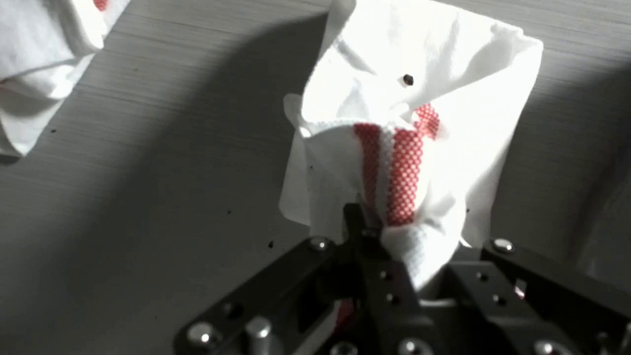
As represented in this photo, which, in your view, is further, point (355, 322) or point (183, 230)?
point (183, 230)

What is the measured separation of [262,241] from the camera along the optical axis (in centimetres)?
27.3

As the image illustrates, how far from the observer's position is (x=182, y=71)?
229 mm

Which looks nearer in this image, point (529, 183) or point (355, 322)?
point (355, 322)

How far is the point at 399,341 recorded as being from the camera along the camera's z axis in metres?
0.073

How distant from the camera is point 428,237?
111 millimetres

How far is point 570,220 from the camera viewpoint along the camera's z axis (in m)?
0.232

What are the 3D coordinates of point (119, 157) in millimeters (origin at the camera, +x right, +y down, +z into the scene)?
(-141, -15, 258)

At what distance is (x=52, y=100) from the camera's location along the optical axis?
0.242 metres

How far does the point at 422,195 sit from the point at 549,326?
55 millimetres

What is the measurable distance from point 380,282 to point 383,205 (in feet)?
0.122

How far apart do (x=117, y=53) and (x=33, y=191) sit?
5.59 inches

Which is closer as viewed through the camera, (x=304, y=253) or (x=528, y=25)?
(x=304, y=253)

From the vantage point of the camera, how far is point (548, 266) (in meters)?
0.112

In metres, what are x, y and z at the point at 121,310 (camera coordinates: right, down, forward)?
(-0.175, 0.119, 0.326)

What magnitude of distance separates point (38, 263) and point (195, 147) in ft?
0.644

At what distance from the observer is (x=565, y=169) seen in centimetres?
21.9

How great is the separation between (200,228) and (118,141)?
0.085m

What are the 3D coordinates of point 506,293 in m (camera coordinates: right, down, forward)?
(0.049, 0.030, 0.093)

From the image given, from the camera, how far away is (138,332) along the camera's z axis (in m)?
0.335

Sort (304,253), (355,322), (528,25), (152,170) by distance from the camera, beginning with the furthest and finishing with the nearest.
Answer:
(152,170)
(528,25)
(304,253)
(355,322)

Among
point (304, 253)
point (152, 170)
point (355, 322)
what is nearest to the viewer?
point (355, 322)

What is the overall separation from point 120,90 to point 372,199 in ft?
0.639
